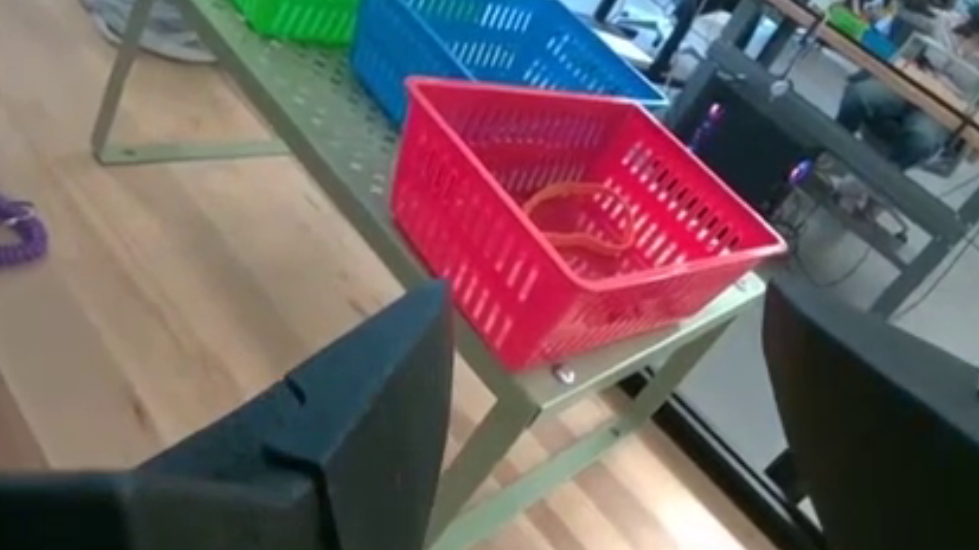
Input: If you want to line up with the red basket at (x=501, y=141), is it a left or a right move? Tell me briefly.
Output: The answer is left.
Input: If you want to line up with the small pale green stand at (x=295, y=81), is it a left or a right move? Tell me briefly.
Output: The answer is left.
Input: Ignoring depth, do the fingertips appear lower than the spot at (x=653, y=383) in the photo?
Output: No.
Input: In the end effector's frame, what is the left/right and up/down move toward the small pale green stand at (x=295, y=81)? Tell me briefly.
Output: Move the gripper 5.3 inches left and 1.3 inches down.
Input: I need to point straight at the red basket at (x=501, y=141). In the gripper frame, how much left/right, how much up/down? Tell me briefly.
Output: Move 1.3 inches left and 2.0 inches down.
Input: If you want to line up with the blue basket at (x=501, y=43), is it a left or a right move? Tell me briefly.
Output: The answer is left.
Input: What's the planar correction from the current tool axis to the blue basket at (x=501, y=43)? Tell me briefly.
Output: Move 1.7 inches left and 1.3 inches down.
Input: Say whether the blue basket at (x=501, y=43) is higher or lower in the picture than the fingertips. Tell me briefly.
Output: The blue basket at (x=501, y=43) is higher in the picture.
